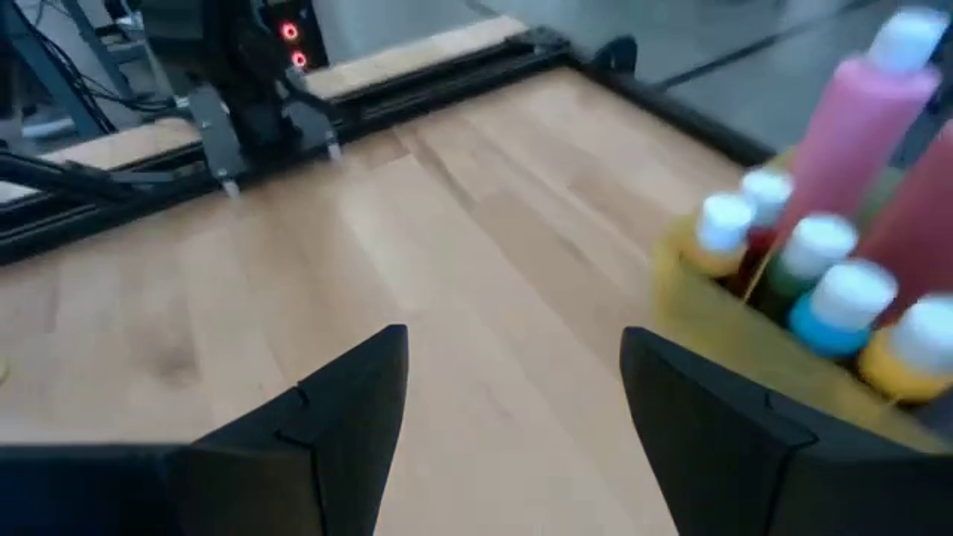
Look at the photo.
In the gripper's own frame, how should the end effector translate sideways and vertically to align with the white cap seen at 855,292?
Right: 6.5 inches, down: 1.4 inches

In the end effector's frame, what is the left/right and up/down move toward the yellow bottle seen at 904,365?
Right: 7.3 inches, down: 2.5 inches

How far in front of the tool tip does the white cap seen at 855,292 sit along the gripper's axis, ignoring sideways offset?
4.2 inches

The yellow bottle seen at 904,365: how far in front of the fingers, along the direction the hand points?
3.6 inches

